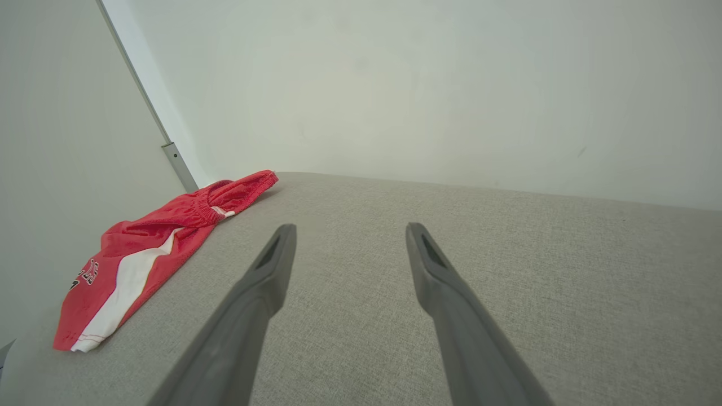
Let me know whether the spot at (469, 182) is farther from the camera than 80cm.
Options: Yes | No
No
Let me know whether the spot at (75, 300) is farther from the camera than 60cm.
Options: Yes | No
No
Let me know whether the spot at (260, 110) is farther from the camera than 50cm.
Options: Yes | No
Yes
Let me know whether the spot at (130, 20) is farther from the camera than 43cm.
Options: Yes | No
Yes
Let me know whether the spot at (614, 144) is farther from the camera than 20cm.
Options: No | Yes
Yes
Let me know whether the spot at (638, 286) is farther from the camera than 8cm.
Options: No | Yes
Yes
